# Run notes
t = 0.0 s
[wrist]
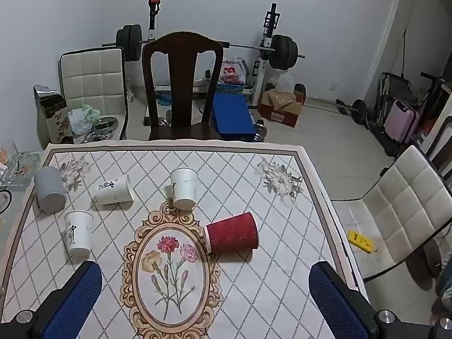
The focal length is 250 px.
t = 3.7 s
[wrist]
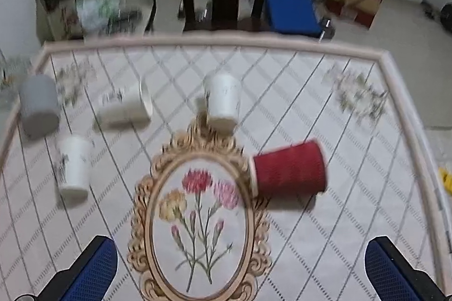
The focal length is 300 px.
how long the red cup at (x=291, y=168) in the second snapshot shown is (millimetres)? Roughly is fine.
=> Around 110 mm long.
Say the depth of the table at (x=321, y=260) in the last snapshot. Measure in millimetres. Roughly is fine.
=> I'd say 427 mm.
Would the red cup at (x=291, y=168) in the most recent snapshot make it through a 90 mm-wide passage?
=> Yes.
